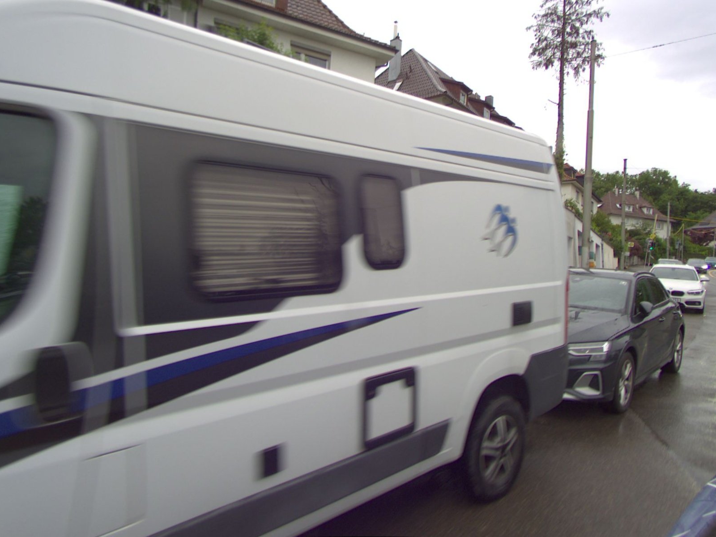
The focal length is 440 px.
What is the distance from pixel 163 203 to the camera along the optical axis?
1546mm

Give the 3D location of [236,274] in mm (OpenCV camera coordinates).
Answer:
(-503, 22, 1838)

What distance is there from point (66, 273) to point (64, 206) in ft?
0.64

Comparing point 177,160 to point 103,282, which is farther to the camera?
point 177,160

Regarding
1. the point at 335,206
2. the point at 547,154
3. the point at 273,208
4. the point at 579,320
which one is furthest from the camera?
the point at 579,320

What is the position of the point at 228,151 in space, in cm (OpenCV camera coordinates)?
(-49, -43, 170)

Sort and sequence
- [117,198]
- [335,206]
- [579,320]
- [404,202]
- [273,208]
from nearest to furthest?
[117,198] < [273,208] < [335,206] < [404,202] < [579,320]

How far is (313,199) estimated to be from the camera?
1.95 metres

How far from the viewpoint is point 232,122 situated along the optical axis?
1685 millimetres

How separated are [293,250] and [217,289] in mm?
410

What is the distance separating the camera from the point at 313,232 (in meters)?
2.01

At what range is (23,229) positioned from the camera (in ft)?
4.25

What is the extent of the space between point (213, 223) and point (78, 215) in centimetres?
41

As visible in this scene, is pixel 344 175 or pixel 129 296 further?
pixel 344 175

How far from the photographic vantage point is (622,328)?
466 centimetres

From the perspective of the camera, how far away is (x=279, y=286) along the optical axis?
1925 mm

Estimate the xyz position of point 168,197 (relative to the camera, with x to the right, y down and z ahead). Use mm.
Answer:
(-666, -242, 1566)

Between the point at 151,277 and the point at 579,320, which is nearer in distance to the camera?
the point at 151,277

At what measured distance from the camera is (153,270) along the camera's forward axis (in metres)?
1.52

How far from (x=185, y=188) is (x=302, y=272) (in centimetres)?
61

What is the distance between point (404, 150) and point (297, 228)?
0.68 m

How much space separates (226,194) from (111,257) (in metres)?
0.52

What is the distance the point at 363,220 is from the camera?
2304mm
